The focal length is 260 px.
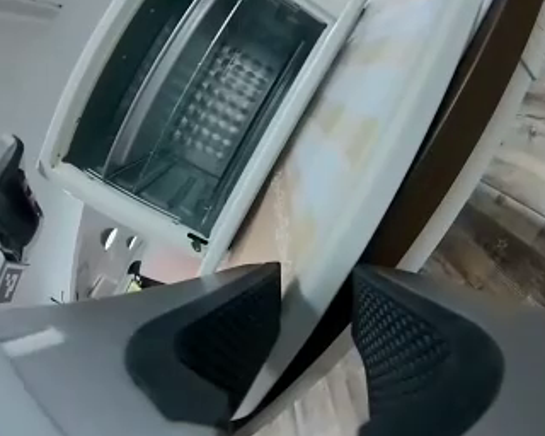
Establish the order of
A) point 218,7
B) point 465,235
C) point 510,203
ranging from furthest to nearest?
point 465,235 → point 510,203 → point 218,7

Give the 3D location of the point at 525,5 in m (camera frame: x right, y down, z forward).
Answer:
(0.116, -0.090, 0.055)

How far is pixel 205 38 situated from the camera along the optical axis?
28.8 cm

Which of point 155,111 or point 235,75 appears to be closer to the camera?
point 155,111

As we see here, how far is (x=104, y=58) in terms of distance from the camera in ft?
0.805

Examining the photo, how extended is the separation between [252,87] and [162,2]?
25.8cm

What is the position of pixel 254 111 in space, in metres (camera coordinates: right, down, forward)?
(-0.043, -0.218, 0.507)

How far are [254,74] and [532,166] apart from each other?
87.9cm

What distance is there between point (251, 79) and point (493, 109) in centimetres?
48.4

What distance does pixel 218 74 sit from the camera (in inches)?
18.67

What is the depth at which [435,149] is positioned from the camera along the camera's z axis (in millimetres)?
91

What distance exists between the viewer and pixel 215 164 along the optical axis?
54.8 cm

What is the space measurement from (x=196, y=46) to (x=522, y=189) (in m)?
0.946

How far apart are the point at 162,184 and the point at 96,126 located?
0.445 feet

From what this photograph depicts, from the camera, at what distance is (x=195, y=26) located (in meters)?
0.261

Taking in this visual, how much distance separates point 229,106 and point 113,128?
0.241 metres

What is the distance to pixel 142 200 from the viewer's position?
0.344 meters

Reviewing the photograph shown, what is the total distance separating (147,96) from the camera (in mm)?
285

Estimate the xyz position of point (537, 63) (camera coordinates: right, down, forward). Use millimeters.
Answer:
(161, -83, 85)

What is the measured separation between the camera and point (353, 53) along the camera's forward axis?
22.6cm

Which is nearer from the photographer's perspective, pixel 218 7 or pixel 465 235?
pixel 218 7

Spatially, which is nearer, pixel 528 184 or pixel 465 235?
pixel 528 184

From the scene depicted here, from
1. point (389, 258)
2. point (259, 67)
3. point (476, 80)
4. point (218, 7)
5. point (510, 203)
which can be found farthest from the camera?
point (510, 203)
